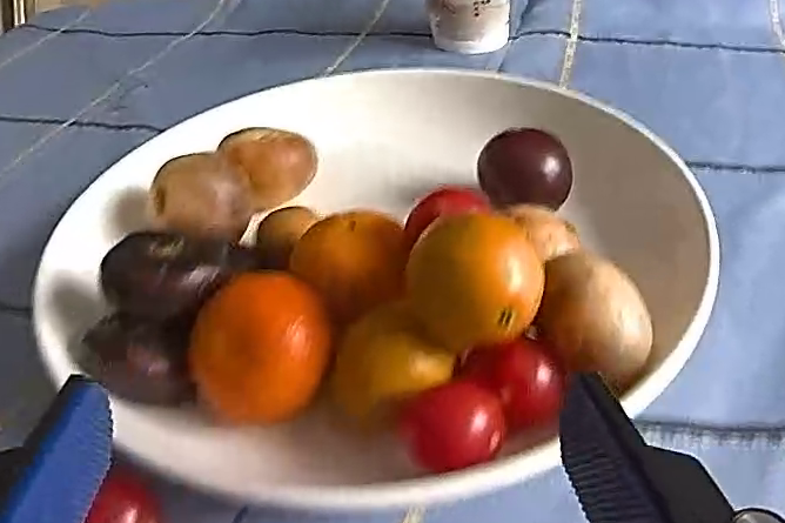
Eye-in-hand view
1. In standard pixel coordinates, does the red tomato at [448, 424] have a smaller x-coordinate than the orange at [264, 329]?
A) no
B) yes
A)
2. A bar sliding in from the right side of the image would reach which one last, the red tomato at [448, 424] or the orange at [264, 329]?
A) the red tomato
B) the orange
B)
